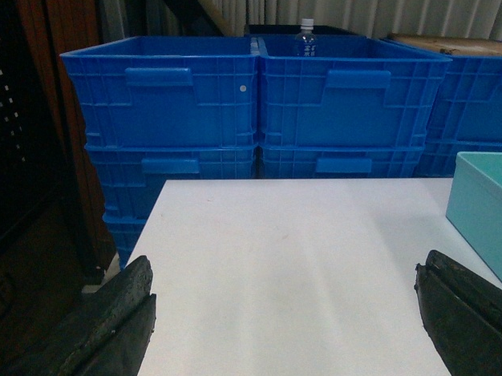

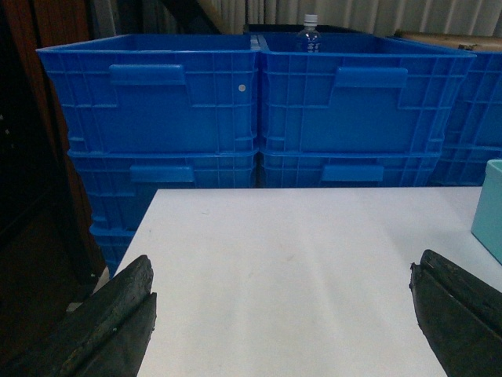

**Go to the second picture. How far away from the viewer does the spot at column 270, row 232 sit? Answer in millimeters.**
433 mm

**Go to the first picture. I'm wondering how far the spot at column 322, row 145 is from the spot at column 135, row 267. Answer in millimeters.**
542 mm

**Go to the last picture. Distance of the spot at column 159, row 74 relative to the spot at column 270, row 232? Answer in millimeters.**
266 mm

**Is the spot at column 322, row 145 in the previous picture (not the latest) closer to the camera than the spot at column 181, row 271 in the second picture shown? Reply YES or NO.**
NO

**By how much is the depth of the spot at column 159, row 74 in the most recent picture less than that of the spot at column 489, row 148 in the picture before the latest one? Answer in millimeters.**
198 mm

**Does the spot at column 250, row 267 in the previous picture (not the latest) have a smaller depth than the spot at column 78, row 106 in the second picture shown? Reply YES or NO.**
YES

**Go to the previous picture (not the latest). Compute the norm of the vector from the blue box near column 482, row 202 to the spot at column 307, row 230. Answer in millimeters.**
225 mm

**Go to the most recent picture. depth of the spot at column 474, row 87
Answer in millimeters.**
519 mm

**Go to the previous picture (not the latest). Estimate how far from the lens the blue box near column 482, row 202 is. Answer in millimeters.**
400 mm

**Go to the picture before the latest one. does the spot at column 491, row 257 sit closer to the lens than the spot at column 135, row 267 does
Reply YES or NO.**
NO

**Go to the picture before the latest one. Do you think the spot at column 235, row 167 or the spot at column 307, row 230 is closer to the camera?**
The spot at column 307, row 230

